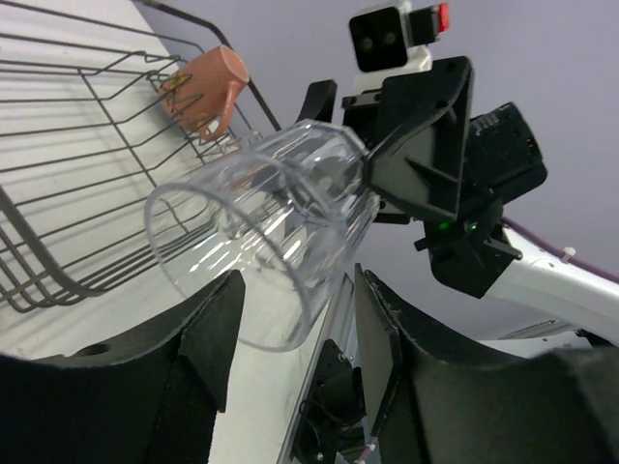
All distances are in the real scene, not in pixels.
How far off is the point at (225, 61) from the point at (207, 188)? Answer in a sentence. I'd say 407 millimeters.
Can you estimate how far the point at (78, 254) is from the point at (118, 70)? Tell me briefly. roughly 282 millimeters
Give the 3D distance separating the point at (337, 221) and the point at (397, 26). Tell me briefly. Roughly 181 millimeters.
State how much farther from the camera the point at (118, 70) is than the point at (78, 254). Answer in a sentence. The point at (118, 70) sits 151 millimeters further back.
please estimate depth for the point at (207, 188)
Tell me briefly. Roughly 130 millimeters.
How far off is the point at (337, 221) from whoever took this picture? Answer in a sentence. Its depth is about 157 millimeters.
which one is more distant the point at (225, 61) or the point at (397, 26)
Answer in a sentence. The point at (225, 61) is further.
